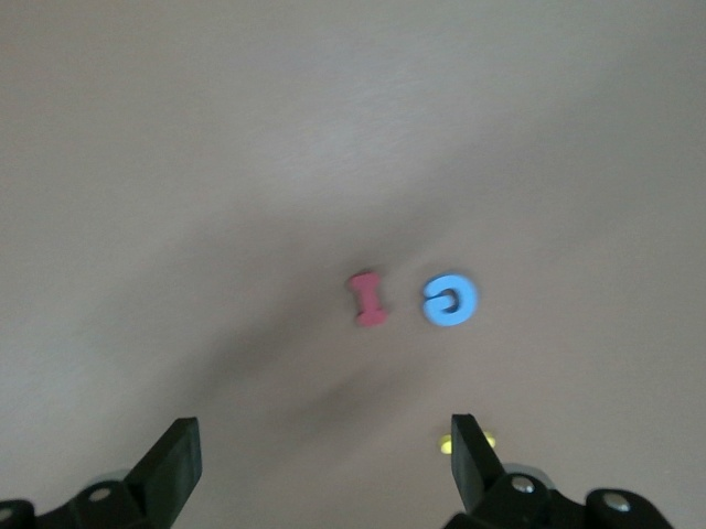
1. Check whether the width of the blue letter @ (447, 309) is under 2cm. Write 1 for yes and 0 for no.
0
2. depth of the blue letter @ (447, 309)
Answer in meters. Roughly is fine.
approximately 0.26m
